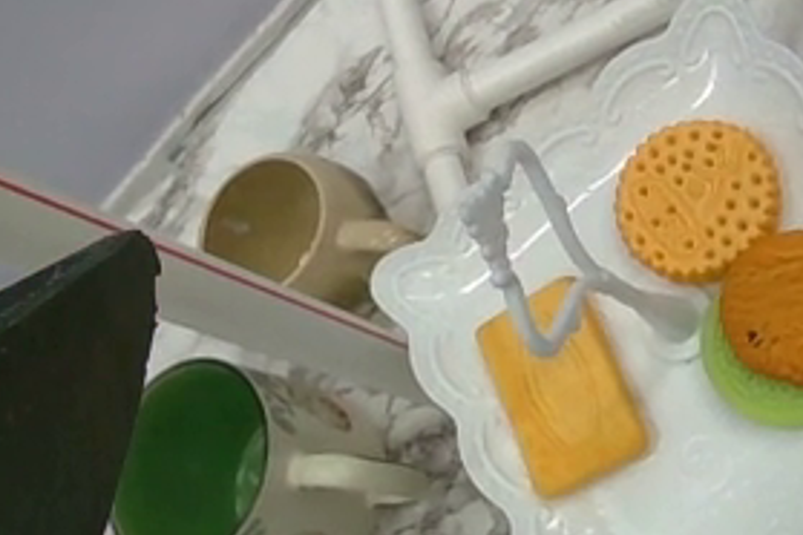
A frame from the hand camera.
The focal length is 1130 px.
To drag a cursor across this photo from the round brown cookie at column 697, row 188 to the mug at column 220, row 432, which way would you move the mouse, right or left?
Left.
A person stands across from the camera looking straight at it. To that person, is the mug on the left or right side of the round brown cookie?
Right.
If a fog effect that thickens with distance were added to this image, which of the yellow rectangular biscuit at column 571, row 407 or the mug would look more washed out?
The mug.
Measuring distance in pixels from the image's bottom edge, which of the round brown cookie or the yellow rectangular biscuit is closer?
The yellow rectangular biscuit.
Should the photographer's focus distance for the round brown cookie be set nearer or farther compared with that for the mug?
Nearer.
